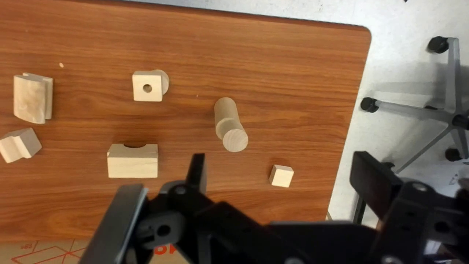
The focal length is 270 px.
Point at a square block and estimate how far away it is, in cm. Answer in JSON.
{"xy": [280, 177], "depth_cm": 41.8}
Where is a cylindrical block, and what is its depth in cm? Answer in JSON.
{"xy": [230, 131], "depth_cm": 28.5}
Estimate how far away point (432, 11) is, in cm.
114.9
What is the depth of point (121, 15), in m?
0.320
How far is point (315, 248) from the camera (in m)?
0.083
